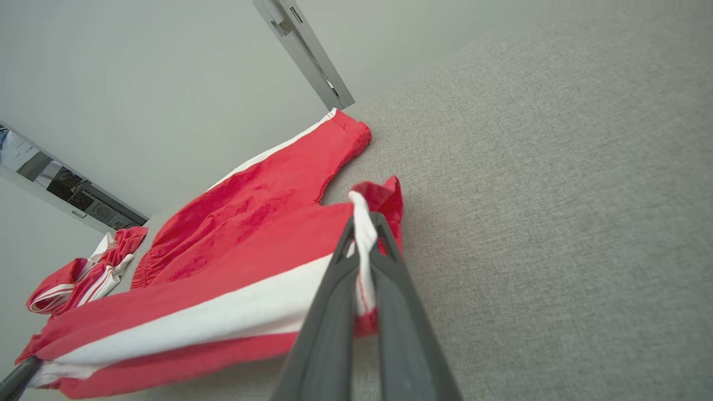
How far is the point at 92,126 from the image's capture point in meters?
0.83

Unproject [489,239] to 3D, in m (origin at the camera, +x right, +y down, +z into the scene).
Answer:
(0.079, 0.024, 0.164)

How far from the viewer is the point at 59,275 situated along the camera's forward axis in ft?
1.46

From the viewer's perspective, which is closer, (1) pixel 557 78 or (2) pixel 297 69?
(1) pixel 557 78

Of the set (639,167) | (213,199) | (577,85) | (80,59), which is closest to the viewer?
(639,167)

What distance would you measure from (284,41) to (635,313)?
2.358 ft

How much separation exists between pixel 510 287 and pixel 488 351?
0.112ft

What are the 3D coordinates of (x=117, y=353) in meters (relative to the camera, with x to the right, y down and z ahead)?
(-0.144, 0.093, 0.159)

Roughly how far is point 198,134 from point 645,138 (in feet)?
3.10

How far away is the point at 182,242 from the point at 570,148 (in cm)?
38.2

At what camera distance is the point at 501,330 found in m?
0.13

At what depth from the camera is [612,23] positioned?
0.761 ft

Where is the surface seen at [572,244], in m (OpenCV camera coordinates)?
(0.110, 0.023, 0.139)

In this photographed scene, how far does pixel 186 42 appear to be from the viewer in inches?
25.22

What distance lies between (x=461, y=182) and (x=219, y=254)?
23.4cm

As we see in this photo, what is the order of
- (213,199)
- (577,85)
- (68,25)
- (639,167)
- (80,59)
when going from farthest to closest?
(80,59) → (68,25) → (213,199) → (577,85) → (639,167)

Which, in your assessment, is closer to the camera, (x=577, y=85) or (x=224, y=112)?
(x=577, y=85)

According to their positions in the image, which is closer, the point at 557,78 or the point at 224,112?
the point at 557,78

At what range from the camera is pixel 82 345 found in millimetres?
170

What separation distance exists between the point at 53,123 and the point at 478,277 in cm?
126.6

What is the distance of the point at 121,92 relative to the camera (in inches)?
29.19

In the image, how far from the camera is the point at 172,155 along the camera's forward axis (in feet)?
2.92

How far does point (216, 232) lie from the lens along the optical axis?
29.0cm
